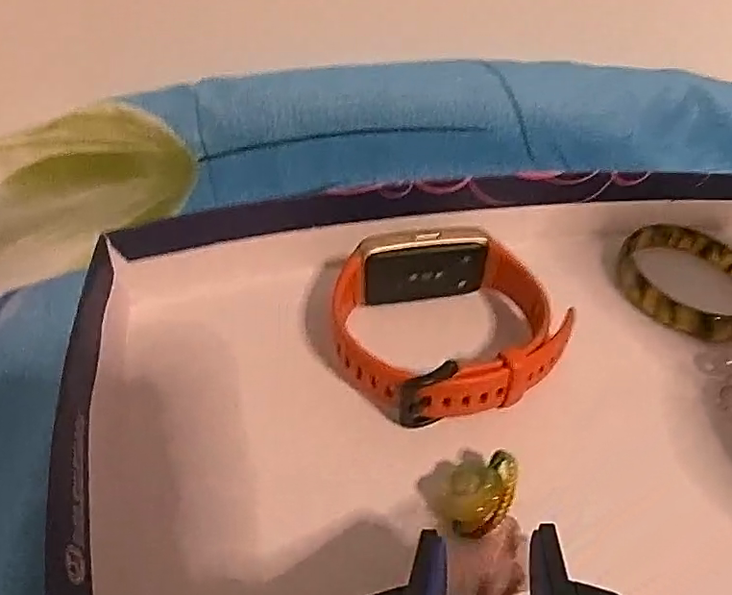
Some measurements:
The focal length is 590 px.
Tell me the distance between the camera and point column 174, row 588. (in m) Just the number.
0.13
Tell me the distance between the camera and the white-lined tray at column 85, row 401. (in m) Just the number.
0.15
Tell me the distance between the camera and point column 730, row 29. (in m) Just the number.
0.27
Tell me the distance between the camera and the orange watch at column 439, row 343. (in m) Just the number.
0.18
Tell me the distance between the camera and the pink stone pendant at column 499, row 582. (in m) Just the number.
0.12
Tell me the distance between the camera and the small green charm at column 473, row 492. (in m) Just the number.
0.13
